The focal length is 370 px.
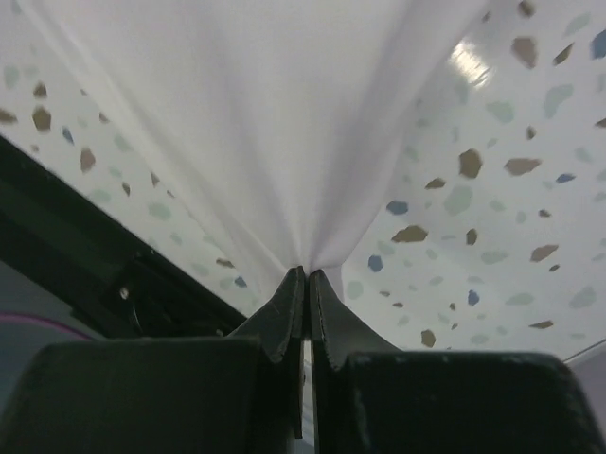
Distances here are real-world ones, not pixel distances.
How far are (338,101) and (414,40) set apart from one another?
0.191ft

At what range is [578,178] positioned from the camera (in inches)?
9.96

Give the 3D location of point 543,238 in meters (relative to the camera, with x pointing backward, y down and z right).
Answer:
(-0.277, 0.004, 0.174)

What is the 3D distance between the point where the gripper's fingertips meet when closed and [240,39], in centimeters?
15.4

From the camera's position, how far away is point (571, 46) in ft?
0.716

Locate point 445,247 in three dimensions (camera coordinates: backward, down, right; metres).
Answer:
(-0.289, 0.011, 0.105)

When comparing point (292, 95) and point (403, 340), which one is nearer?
point (292, 95)

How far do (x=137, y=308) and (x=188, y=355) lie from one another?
0.342 meters

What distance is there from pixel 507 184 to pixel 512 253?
2.26 inches

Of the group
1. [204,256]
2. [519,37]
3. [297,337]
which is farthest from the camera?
[204,256]

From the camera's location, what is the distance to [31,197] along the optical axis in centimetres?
30.4

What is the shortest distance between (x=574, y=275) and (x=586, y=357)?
9.1 centimetres

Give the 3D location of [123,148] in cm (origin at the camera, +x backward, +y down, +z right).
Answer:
(-28.0, -6.3, -14.1)

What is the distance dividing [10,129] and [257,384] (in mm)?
345

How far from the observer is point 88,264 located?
32.9 cm

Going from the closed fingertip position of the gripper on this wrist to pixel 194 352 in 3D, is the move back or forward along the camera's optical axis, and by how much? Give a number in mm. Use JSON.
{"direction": "back", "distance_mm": 116}

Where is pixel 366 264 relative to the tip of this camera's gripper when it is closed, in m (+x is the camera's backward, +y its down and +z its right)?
(-0.154, 0.008, 0.047)

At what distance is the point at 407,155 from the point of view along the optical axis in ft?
0.851

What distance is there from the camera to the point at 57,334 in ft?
1.224

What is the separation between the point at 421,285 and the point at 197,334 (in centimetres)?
20.0

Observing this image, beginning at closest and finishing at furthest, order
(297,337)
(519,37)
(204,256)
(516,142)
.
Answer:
(297,337), (519,37), (516,142), (204,256)

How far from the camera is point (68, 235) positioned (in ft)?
1.043

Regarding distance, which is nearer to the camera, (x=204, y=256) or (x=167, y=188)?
(x=167, y=188)

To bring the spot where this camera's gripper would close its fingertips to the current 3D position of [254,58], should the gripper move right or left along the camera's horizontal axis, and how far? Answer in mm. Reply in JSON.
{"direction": "left", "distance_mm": 32}

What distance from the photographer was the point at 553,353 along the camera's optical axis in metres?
0.325

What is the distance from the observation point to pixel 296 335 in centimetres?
8.5
